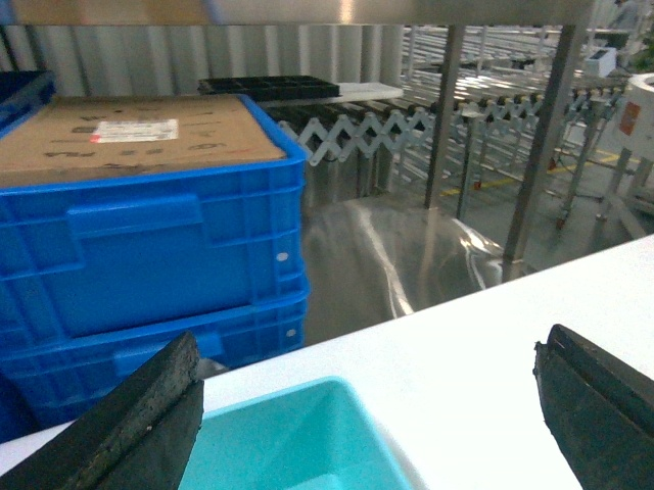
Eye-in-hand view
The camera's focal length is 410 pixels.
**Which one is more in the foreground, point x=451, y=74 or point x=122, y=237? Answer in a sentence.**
Between point x=451, y=74 and point x=122, y=237, the lens is nearest to point x=122, y=237.

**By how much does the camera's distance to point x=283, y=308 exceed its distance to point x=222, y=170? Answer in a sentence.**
The range offset of point x=283, y=308 beyond point x=222, y=170 is 3.9 inches.

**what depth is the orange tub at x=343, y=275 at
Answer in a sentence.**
I can't tell, because I don't see any orange tub.

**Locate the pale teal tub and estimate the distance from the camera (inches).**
x=308, y=438, 11.8 inches

